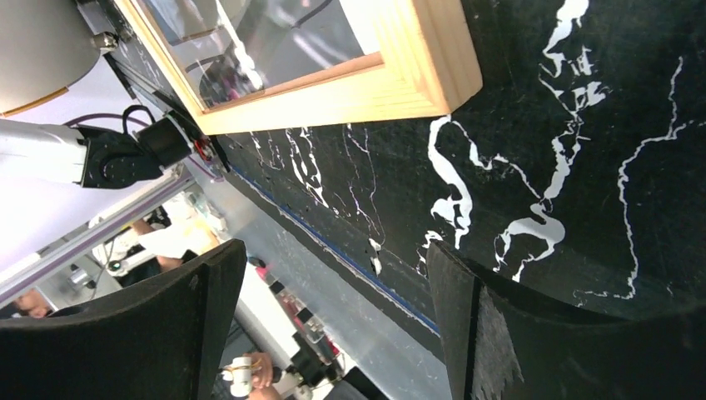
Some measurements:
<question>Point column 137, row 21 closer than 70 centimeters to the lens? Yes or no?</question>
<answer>yes</answer>
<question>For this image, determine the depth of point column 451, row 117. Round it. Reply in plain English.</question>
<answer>Maybe 14 centimeters.</answer>
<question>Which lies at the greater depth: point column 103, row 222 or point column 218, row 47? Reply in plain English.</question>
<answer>My answer is point column 103, row 222.</answer>
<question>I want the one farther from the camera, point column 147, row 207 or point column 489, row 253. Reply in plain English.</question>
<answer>That's point column 147, row 207.</answer>
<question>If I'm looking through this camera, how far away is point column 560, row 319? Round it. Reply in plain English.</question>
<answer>Estimated at 6 centimeters.</answer>
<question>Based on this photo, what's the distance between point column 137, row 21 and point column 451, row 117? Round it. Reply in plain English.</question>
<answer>About 31 centimeters, straight-line.</answer>
